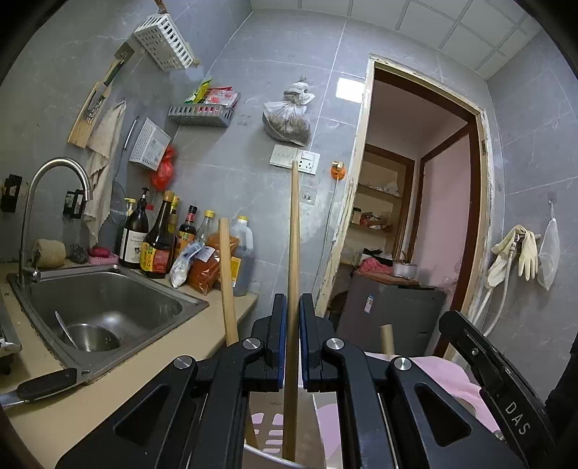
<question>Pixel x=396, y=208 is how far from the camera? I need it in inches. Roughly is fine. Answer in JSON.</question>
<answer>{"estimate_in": 80}</answer>
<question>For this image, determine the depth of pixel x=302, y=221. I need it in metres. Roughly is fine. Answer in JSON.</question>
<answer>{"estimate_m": 0.77}</answer>
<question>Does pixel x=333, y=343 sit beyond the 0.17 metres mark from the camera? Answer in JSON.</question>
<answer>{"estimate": false}</answer>
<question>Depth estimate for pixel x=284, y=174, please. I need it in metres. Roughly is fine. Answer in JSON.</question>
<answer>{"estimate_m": 0.77}</answer>
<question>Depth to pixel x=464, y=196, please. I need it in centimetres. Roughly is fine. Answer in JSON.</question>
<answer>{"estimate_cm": 111}</answer>
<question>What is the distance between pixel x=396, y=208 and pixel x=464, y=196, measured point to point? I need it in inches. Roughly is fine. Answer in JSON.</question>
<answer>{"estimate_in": 37}</answer>
